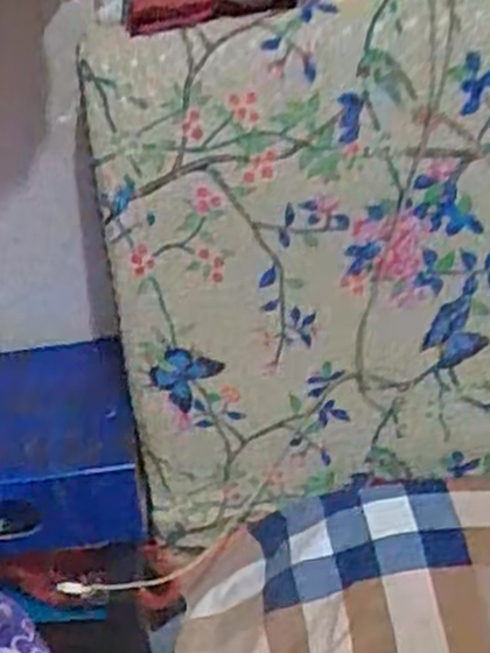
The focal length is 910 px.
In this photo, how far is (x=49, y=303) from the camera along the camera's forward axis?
1.095m

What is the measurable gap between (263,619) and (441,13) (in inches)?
22.39

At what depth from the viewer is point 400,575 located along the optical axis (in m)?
0.880

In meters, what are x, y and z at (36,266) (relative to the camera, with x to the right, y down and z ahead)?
(-0.244, -0.069, 1.066)

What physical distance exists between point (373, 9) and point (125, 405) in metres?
0.446

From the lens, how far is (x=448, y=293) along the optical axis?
87.7cm

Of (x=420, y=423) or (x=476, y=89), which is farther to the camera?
(x=420, y=423)

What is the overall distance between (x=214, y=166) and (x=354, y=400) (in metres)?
0.270

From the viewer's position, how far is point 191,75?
829 millimetres

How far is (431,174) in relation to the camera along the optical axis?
0.834 metres

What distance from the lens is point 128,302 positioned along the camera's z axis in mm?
919

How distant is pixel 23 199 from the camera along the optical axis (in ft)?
3.351

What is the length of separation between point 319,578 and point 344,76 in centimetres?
46.7

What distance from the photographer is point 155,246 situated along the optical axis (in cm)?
88.1

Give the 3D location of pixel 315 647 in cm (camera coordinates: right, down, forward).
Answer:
(6.8, 30.5, 84.4)

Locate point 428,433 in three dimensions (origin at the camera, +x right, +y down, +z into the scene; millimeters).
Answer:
(187, 112, 954)

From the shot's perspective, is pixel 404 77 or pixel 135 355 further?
pixel 135 355

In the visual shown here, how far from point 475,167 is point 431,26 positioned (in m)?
0.122

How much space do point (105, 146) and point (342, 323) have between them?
277mm

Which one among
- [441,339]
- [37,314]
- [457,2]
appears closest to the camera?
[457,2]

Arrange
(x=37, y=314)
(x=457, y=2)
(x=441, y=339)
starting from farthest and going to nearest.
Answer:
(x=37, y=314) → (x=441, y=339) → (x=457, y=2)

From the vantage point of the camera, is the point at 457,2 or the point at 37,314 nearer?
the point at 457,2

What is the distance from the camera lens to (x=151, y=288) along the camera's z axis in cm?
90.5
